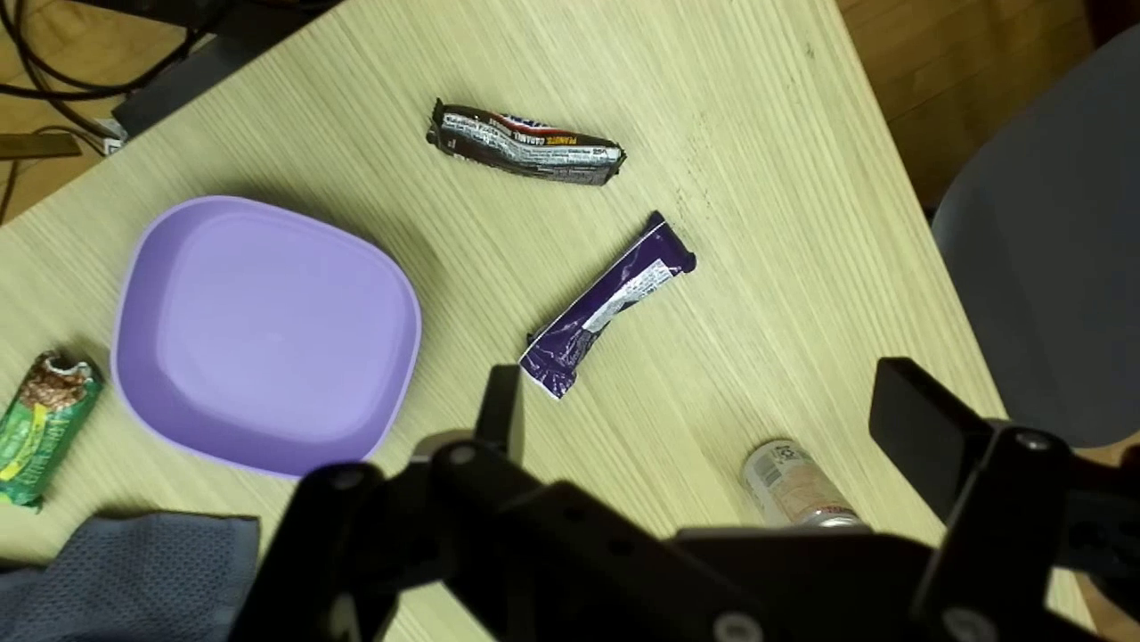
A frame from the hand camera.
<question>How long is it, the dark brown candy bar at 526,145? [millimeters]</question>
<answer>Roughly 122 mm at its longest.</answer>
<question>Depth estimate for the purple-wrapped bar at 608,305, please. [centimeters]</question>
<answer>Looks like 44.7 cm.</answer>
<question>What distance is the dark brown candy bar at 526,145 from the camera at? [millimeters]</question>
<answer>It's about 417 mm away.</answer>
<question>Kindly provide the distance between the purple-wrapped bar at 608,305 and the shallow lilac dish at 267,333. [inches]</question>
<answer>roughly 9.4 in</answer>
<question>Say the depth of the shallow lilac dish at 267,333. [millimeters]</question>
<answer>About 454 mm.</answer>
